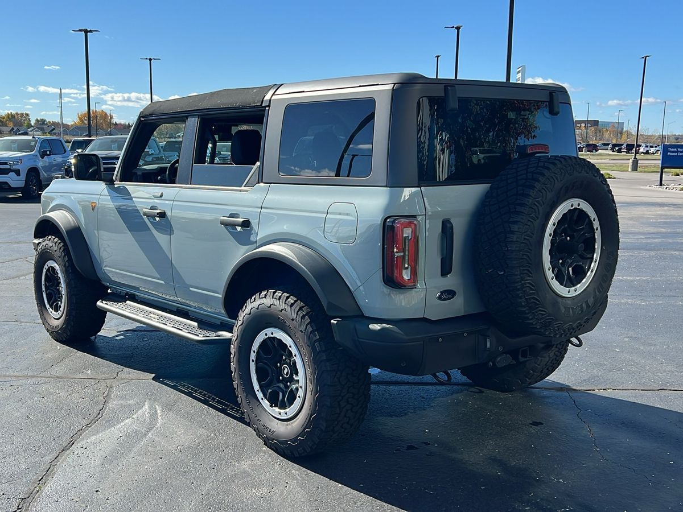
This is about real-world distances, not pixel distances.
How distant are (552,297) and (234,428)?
2.02m

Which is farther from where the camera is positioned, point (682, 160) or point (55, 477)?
point (682, 160)

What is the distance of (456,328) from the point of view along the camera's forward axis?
12.0 feet

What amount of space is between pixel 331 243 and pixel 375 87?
825 mm

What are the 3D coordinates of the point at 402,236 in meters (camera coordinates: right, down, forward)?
(0.29, -0.09, 3.44)

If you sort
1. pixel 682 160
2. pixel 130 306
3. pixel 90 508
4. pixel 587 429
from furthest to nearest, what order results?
1. pixel 682 160
2. pixel 130 306
3. pixel 587 429
4. pixel 90 508

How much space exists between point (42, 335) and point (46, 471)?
294 centimetres

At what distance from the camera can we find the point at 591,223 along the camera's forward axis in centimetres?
385

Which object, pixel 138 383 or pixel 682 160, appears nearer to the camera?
pixel 138 383

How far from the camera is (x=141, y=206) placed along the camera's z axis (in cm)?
509

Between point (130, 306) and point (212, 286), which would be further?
point (130, 306)

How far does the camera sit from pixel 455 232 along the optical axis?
364cm

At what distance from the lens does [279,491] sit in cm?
355

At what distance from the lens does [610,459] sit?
397 cm

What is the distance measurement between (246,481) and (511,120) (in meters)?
2.43

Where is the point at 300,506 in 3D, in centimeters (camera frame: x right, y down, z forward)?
(-20, 118, 340)

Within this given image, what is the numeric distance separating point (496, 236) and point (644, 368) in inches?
107

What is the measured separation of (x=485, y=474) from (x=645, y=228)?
12208 millimetres

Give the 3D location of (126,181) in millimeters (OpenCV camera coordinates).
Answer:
(-1656, -577, 5493)

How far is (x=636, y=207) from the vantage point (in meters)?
19.7

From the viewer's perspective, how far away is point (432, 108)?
3665mm

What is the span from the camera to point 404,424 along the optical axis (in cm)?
446

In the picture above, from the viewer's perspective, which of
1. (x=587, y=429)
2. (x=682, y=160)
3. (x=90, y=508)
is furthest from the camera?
(x=682, y=160)
